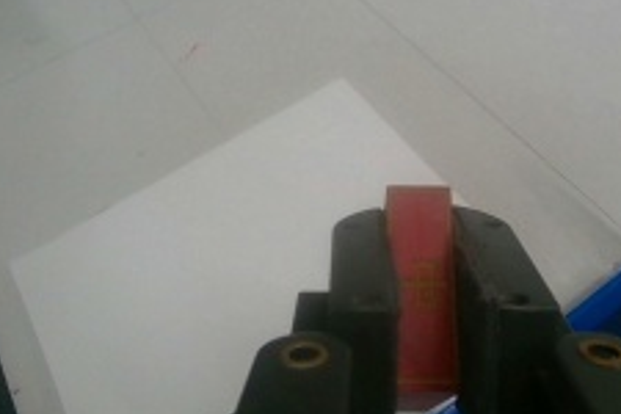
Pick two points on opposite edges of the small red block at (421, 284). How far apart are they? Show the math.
True size ≈ 3.9 cm
Endpoints: (417, 185), (427, 408)
Apparent size = √((427 - 417)² + (408 - 185)²) = 223 px
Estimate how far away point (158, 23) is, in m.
0.287
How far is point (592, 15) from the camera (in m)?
0.266
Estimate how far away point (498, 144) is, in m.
0.230
